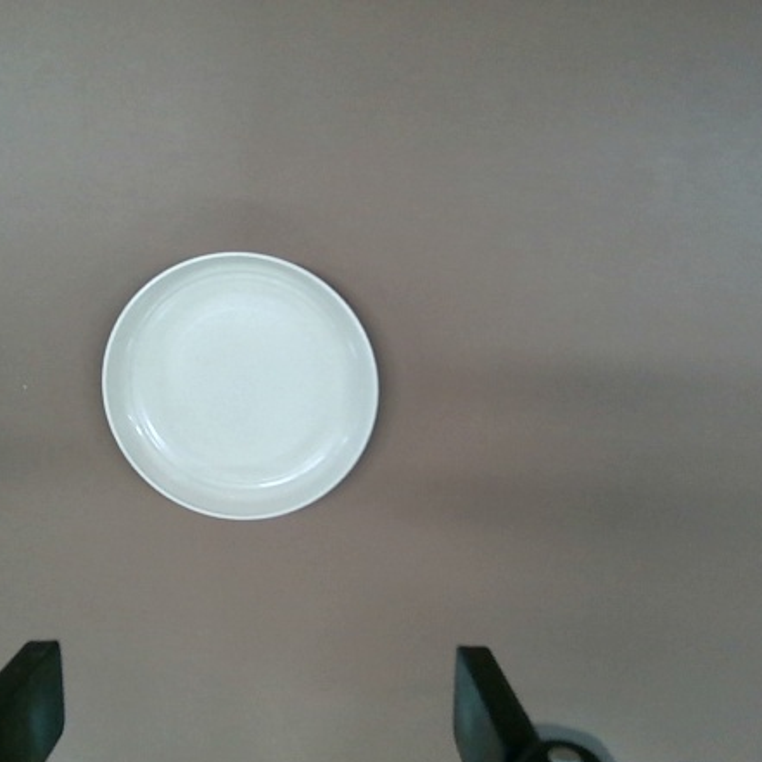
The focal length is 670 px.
Would the gripper have to move left or right to meet the plate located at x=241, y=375?
left
Give the up/down error between the gripper's forward axis and the plate, measured in the wrist camera view.
5.1 cm up
Distance the end effector must still advance to draw even with the plate?
34.6 cm
